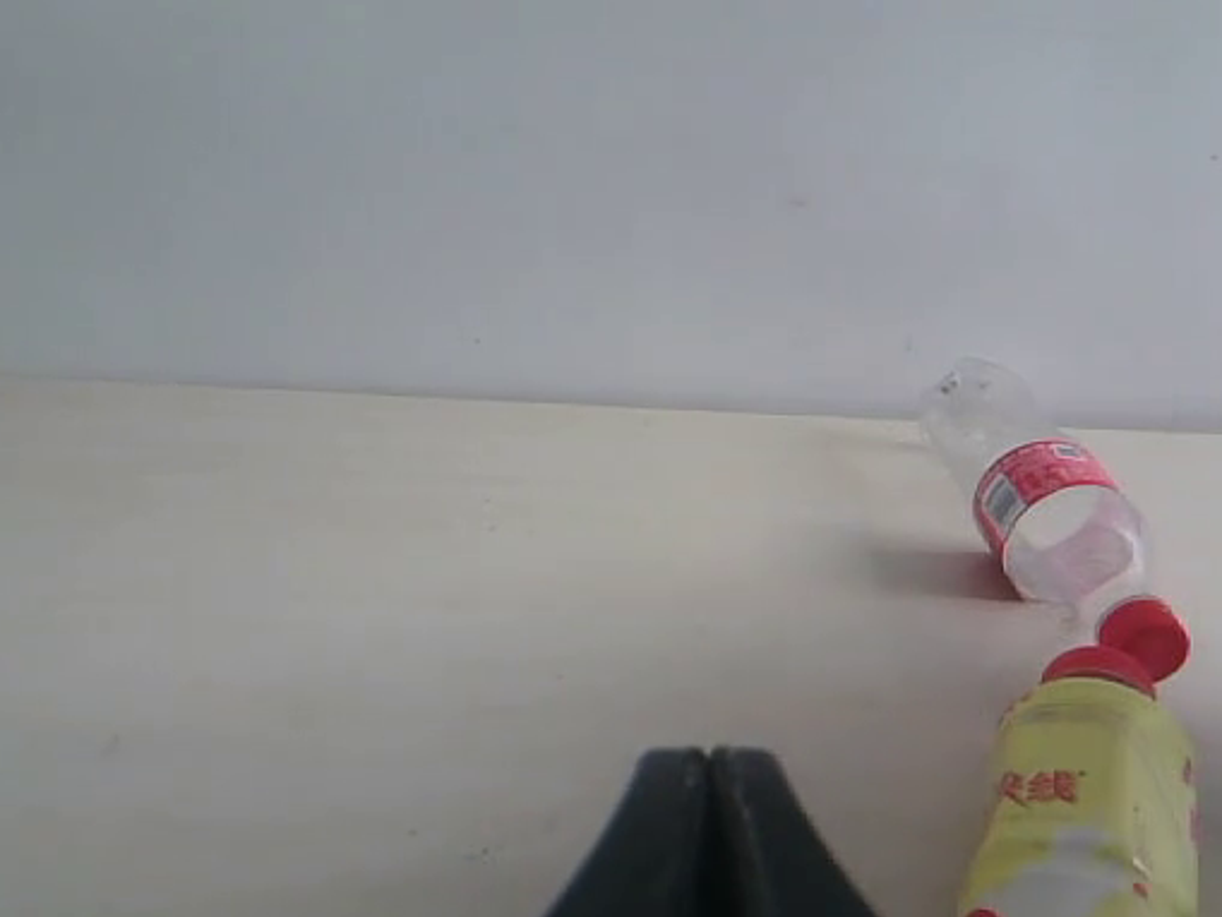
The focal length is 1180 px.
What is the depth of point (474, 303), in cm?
65.5
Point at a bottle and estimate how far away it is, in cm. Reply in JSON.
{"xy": [1076, 910], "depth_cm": 30.3}
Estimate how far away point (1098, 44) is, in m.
0.622
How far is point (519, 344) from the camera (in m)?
0.671
